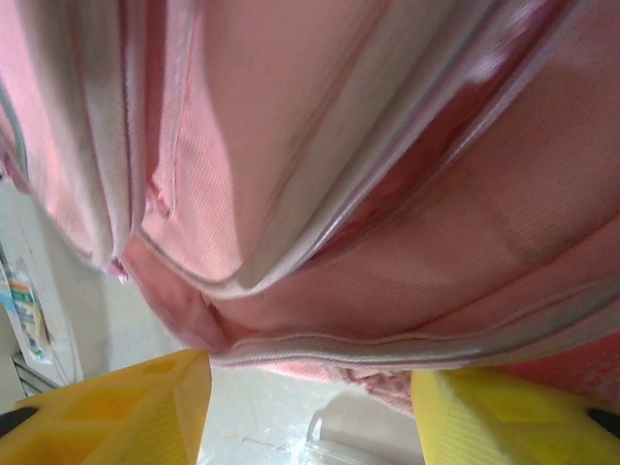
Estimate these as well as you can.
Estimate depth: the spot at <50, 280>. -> Relative to the camera, the spot at <50, 280> sits at a depth of 41.5 cm.
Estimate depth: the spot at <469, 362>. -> Relative to the camera, the spot at <469, 362> sits at a depth of 8.1 cm.
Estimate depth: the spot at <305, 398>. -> Relative to the camera, the spot at <305, 398> sits at a depth of 21.4 cm.
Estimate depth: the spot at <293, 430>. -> Relative to the camera, the spot at <293, 430> sits at a depth of 22.9 cm.
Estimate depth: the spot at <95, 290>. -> Relative to the camera, the spot at <95, 290> sits at a depth of 34.6 cm.
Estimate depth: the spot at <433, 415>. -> Relative to the camera, the spot at <433, 415> sits at a depth of 8.2 cm.
